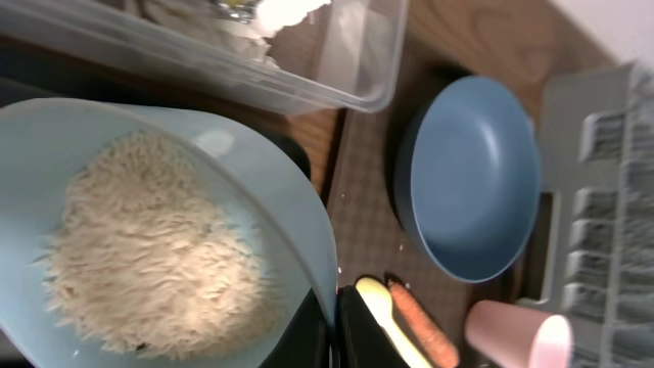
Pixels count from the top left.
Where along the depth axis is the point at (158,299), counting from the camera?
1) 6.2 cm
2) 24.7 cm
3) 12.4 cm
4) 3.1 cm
3
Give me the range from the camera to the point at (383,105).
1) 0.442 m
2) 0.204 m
2
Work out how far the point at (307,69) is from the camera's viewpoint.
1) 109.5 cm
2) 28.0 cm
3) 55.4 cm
2
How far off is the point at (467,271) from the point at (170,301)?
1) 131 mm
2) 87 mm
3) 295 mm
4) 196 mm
3
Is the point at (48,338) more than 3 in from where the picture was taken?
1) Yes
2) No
1
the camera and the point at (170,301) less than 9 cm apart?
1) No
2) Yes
1
